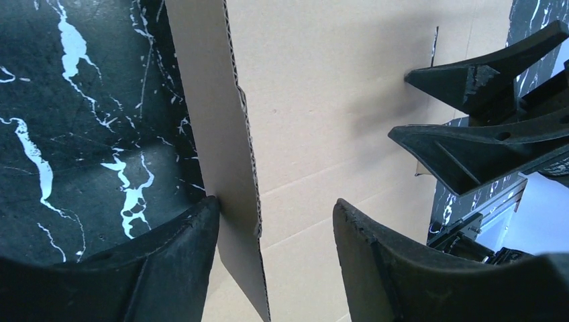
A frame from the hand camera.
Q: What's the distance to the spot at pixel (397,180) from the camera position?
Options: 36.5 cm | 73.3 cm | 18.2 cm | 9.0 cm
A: 36.5 cm
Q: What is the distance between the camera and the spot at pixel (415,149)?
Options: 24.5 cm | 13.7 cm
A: 24.5 cm
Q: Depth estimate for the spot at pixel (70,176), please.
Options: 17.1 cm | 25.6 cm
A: 17.1 cm
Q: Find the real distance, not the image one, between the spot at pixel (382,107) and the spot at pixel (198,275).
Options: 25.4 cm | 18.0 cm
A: 25.4 cm
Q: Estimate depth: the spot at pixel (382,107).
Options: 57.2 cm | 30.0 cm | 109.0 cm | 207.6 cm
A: 30.0 cm
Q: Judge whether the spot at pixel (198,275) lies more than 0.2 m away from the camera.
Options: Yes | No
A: No
